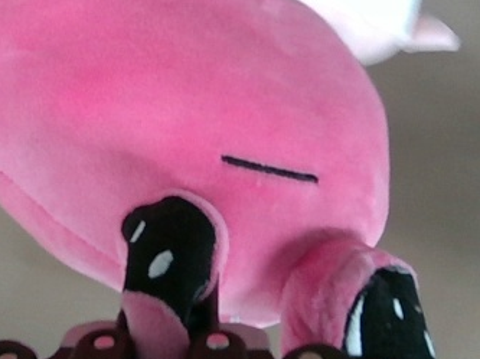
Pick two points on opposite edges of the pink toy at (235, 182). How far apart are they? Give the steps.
Real span ≈ 13.0 cm
Edge pixels: (26, 229), (387, 149)
Span in the image = √((387 - 26)² + (229 - 149)²) = 370 px
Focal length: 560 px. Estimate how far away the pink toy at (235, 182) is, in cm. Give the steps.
Distance from the camera = focal length · real span / span in the image = 560 · 13.0 / 370 = 19.7 cm
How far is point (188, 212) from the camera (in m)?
0.156
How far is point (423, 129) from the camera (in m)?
0.609
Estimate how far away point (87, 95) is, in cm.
18.6
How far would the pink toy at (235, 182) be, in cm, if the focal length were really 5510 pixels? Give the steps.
Distance from the camera = focal length · real span / span in the image = 5510 · 13.0 / 370 = 193.6 cm
